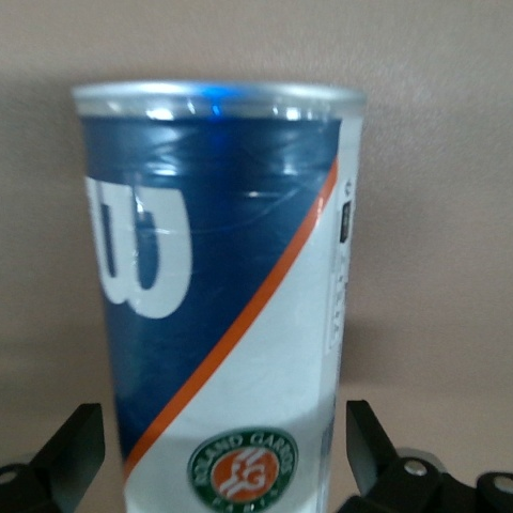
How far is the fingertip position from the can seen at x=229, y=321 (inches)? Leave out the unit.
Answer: 3.0
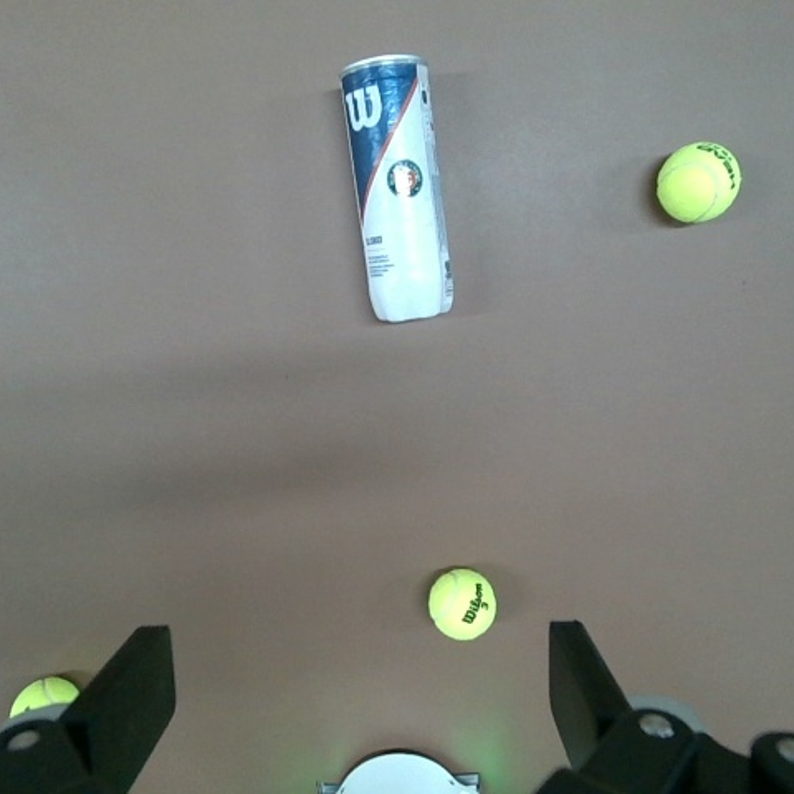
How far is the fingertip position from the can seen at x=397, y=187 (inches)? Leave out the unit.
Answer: 16.8
